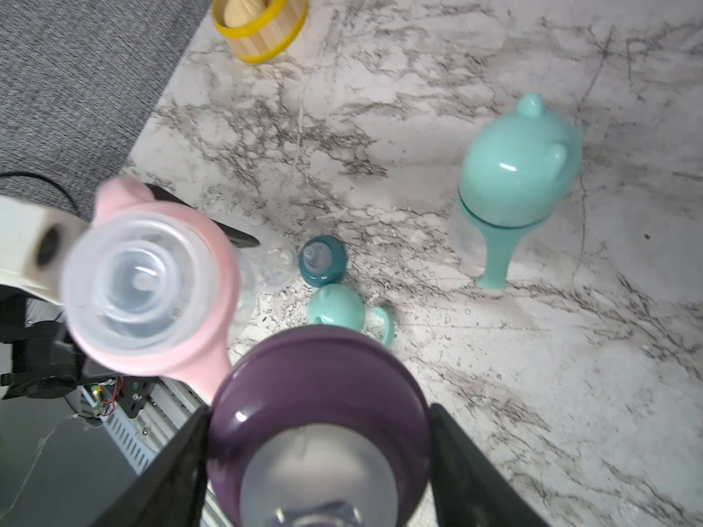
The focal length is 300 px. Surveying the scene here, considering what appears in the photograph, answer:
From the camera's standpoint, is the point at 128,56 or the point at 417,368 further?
the point at 128,56

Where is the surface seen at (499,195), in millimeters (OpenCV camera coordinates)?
(95, -42, 203)

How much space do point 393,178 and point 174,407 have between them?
445 mm

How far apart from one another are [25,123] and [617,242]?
0.906m

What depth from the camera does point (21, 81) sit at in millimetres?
453

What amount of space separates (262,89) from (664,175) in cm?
55.1

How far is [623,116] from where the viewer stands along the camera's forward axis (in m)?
0.352

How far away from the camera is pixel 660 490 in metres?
0.281

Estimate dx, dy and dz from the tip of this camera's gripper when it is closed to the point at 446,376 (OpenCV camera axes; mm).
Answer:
(111, 66, 243)

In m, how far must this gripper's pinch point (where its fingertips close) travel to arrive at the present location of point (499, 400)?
0.288

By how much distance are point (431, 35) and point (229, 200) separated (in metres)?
0.390

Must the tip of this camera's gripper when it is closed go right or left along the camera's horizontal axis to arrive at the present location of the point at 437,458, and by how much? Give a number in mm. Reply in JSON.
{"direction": "right", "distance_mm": 35}

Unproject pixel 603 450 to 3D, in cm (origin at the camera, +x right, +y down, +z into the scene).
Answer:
(22.3, 15.6, 29.5)

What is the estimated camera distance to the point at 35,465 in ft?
1.524

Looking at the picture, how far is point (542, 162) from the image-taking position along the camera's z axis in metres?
0.183

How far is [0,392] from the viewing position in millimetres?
314

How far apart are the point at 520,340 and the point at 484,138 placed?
0.704 feet

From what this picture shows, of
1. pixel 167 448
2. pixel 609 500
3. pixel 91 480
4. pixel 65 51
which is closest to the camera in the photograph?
pixel 167 448

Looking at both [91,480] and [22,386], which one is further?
[91,480]

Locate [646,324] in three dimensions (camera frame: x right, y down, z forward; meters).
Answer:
(0.271, 0.053, 0.308)

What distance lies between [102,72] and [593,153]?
0.841m

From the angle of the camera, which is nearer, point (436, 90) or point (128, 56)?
point (436, 90)

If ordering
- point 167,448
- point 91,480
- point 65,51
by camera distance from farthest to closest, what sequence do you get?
point 65,51
point 91,480
point 167,448

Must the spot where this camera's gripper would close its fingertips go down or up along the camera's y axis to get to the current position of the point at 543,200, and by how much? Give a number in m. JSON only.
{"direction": "up", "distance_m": 0.085}

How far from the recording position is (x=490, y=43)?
414 millimetres

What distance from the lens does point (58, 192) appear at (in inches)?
21.45

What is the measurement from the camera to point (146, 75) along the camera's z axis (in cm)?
61.5
